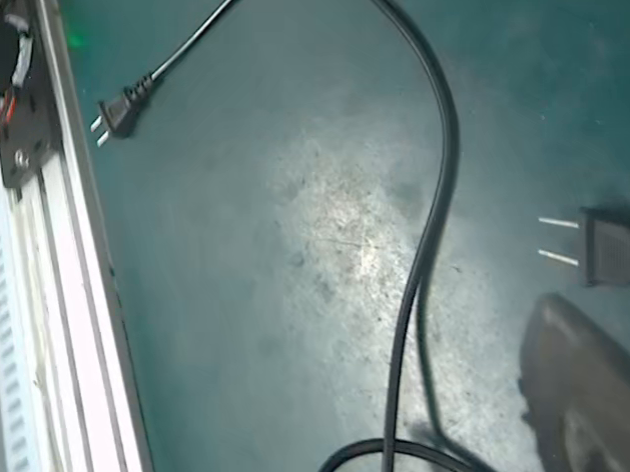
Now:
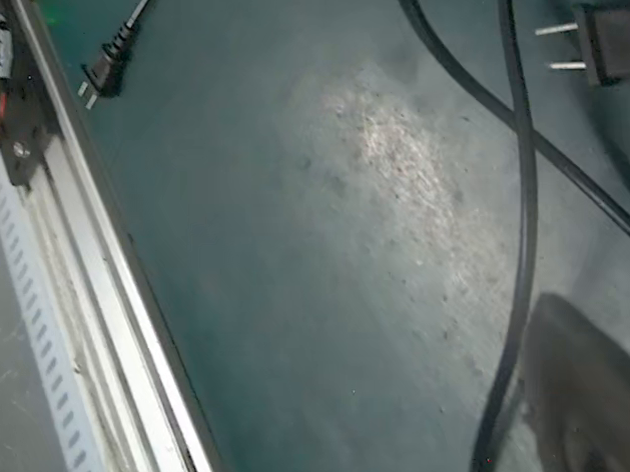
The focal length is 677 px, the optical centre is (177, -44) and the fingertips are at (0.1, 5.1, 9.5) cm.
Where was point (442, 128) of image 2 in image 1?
[434, 271]
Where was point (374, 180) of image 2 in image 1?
[360, 297]
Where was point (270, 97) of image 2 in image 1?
[277, 189]
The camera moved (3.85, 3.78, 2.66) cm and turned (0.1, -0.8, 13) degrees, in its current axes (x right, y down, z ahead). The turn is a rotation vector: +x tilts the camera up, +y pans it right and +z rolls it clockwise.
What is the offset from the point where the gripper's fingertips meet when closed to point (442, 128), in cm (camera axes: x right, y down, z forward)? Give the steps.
Same point in image 1: (434, 271)
Lens distortion: small, but non-square pixels can throw off triangulation
Depth by eye ≈ 27.6 cm
Right of the camera ≈ 10.8 cm
Down from the camera ≈ 6.6 cm
Offset = (right, down, depth) − fingertips = (10.8, 6.6, 27.6) − (0.1, 5.1, 9.5) = (10.7, 1.5, 18.1) cm
Would closing now pinch that exact spot? no
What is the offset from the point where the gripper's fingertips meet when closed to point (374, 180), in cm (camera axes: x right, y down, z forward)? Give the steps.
Same point in image 1: (360, 297)
Lens distortion: small, but non-square pixels can throw off triangulation
Depth by eye ≈ 29.7 cm
Right of the camera ≈ 8.6 cm
Down from the camera ≈ 9.2 cm
Offset = (right, down, depth) − fingertips = (8.6, 9.2, 29.7) − (0.1, 5.1, 9.5) = (8.5, 4.1, 20.2) cm
Would closing now pinch that exact spot? no
